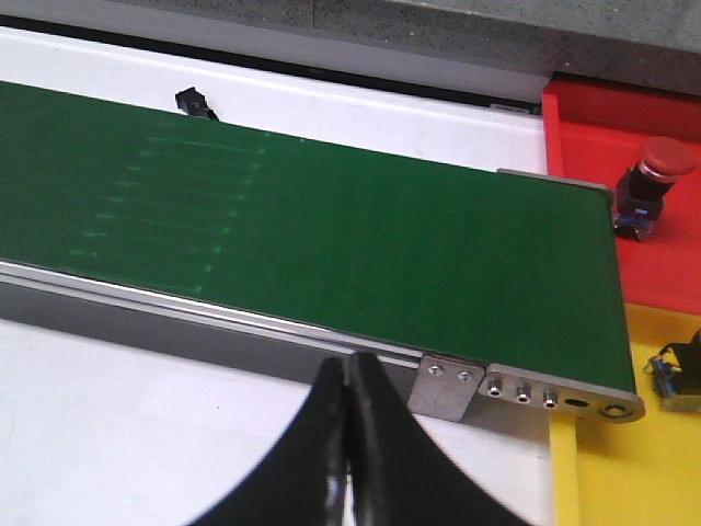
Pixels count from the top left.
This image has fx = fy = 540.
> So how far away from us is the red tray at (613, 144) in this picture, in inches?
I'd estimate 20 in.
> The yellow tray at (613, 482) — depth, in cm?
31 cm from the camera.
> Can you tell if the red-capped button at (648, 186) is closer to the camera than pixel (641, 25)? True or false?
true
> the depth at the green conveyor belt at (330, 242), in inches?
Roughly 13 in.
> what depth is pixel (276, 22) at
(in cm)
The camera is 50 cm from pixel (276, 22).
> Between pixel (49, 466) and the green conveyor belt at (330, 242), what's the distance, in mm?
~199 mm
